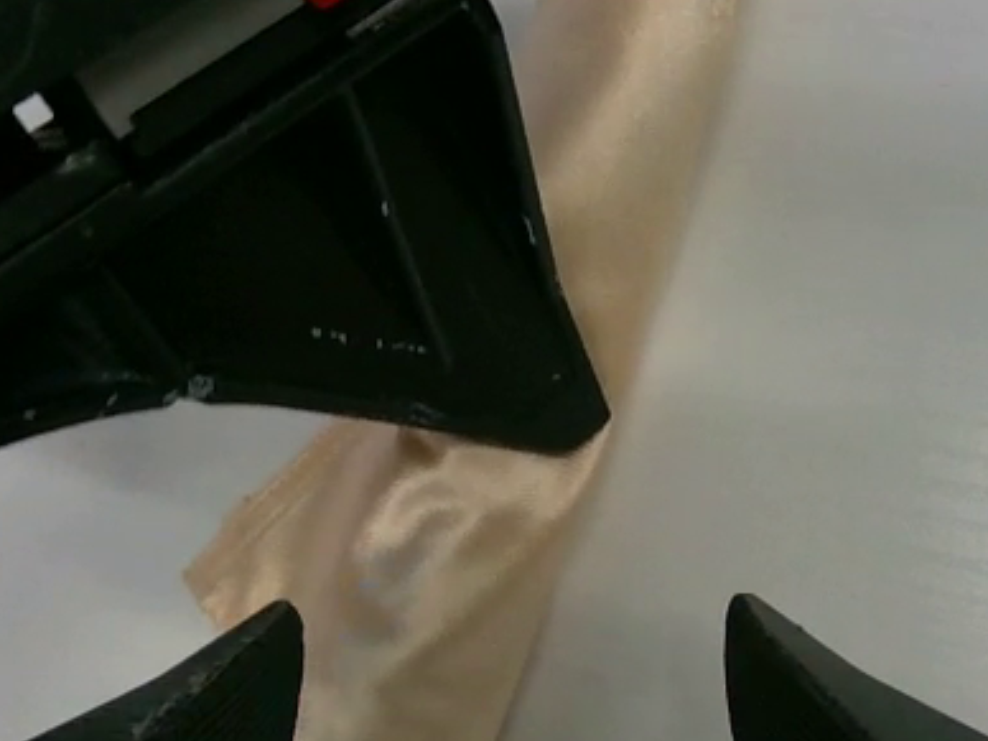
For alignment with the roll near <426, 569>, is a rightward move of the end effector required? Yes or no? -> no
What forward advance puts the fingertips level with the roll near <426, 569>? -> 2 cm
